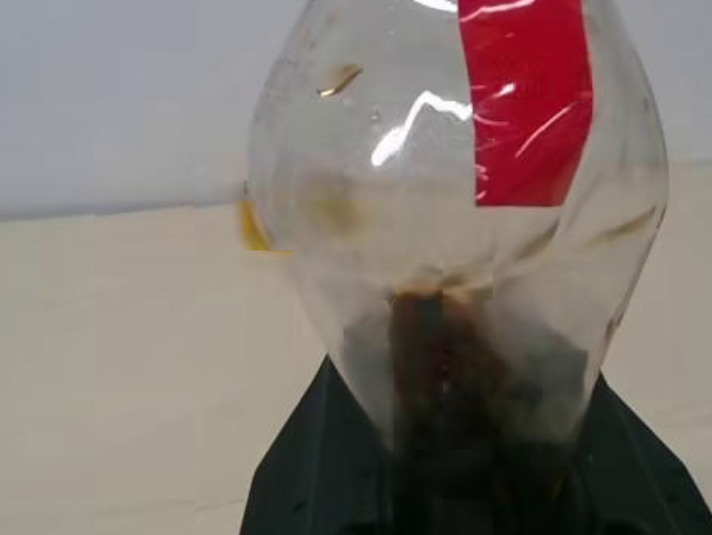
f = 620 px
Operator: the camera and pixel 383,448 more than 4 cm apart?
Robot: Yep.
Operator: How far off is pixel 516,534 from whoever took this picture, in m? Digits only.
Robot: 0.065
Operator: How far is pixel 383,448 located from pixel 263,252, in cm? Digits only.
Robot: 38.0
